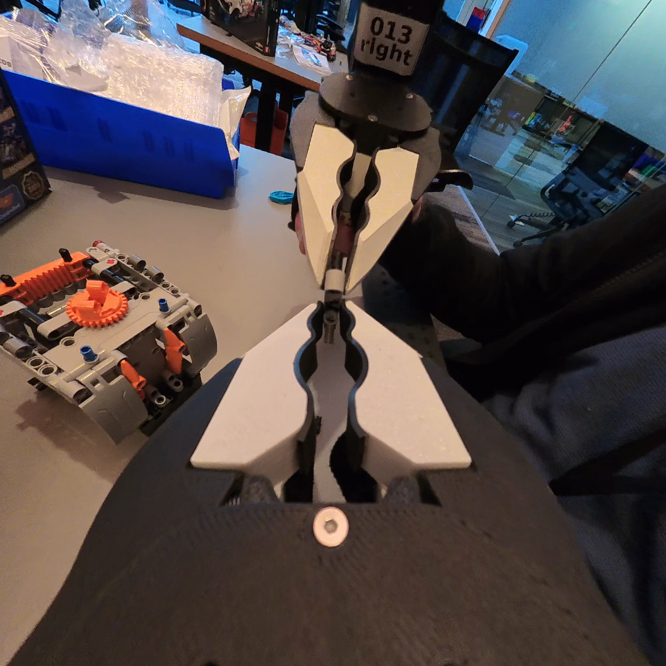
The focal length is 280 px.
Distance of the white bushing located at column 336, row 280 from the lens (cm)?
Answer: Along the camera's viewing axis, the white bushing located at column 336, row 280 is 12.4 centimeters out.
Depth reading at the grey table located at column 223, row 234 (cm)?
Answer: The camera's distance to the grey table located at column 223, row 234 comes out to 39.1 centimeters.
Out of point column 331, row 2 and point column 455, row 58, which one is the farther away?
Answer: Depth comparison of point column 331, row 2 and point column 455, row 58: the farther is point column 331, row 2.
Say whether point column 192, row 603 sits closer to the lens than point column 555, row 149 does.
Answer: yes
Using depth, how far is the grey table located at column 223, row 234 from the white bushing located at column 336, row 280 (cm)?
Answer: The estimated distance from the white bushing located at column 336, row 280 to the grey table located at column 223, row 234 is 32.8 centimeters.
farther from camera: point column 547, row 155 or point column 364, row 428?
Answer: Between point column 547, row 155 and point column 364, row 428, the greater distance from the camera belongs to point column 547, row 155.
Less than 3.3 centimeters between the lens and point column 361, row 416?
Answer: no
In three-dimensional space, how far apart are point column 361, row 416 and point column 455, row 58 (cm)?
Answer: The actual distance between point column 361, row 416 and point column 455, row 58 is close to 193.7 centimeters.
